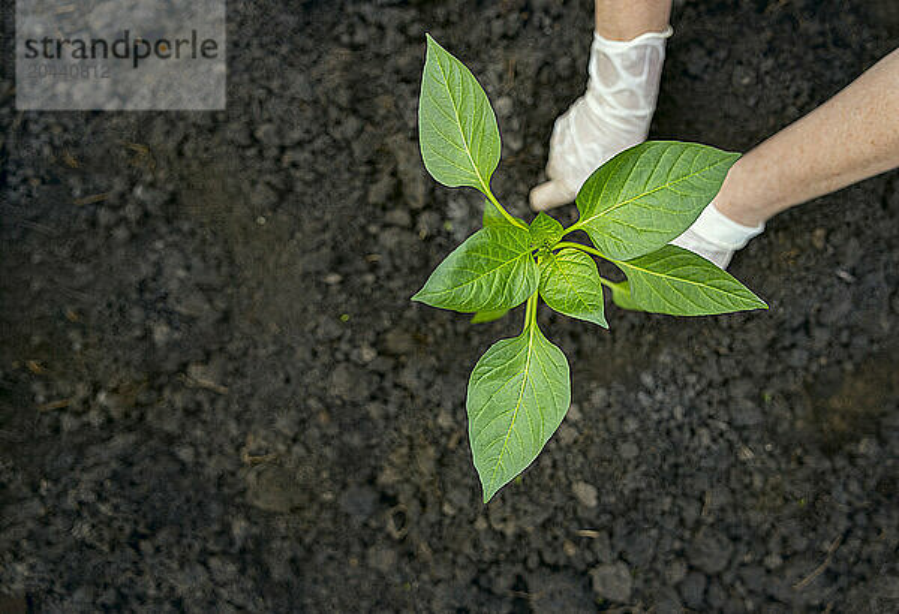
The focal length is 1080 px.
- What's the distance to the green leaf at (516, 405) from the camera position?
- 61.5 cm
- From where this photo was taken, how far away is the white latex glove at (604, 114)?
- 77.6 cm
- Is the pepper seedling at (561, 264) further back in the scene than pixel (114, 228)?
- No
